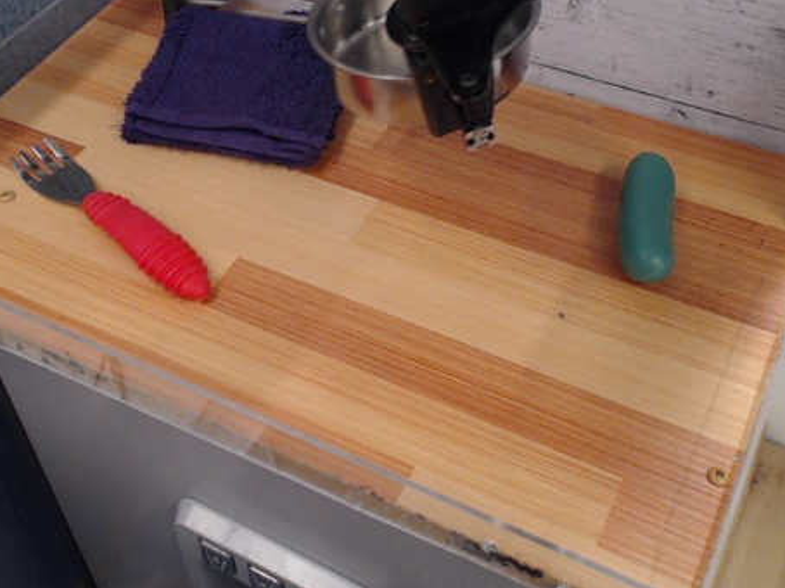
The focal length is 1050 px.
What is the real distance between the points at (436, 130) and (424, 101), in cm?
2.4
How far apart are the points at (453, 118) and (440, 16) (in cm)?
5.9
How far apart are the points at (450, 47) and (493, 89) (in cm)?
4.2
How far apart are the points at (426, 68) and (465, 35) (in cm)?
2.2
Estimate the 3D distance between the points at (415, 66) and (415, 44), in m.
0.03
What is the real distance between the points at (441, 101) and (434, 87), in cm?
2.1
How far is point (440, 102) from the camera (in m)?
0.41
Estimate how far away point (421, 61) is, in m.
0.38
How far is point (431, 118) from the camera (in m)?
0.40
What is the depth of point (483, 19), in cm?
36.2
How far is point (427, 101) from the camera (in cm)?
39.0
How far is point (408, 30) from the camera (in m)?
0.40
